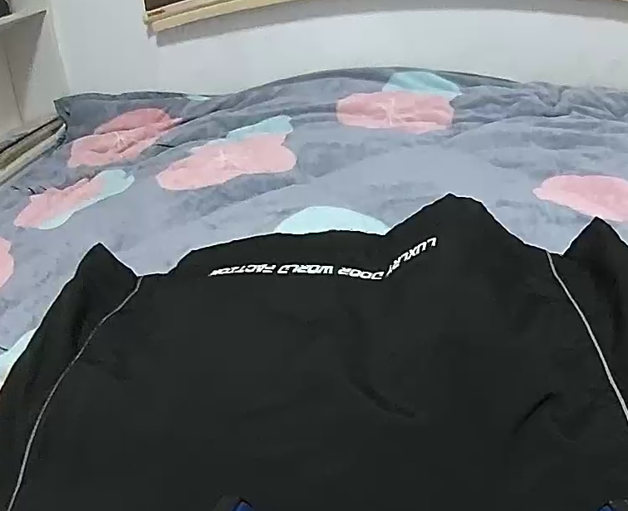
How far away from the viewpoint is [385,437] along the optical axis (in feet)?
0.791

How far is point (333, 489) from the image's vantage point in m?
0.230

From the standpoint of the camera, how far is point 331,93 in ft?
3.350

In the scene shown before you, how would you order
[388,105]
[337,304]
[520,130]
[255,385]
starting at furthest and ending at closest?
[388,105]
[520,130]
[337,304]
[255,385]

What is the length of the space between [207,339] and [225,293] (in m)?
0.044

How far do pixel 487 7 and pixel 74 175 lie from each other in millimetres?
913

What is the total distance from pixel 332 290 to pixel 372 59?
857 mm

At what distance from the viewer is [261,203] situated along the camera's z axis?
2.284ft

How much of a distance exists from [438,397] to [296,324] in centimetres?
10.4

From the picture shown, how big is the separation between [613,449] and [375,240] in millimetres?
233

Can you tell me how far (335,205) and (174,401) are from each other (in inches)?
16.11

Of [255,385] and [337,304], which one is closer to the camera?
[255,385]

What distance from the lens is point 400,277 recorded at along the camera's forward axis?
0.325 metres

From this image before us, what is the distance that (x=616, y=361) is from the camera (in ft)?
0.884

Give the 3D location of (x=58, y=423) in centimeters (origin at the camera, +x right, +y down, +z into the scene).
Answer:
(-18.3, 10.2, 31.0)

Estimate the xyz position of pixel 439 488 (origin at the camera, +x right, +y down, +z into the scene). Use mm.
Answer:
(58, 111, 221)

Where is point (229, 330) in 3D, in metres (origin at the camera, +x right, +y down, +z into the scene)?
(-0.055, 0.046, 0.327)

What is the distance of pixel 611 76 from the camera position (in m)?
0.916

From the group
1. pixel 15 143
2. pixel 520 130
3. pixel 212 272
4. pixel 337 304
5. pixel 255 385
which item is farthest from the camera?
pixel 15 143

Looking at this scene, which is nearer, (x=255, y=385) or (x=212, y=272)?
(x=255, y=385)

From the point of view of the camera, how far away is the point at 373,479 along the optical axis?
22.9 cm

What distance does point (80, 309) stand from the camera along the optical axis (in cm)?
41.9

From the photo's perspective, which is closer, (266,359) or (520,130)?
(266,359)
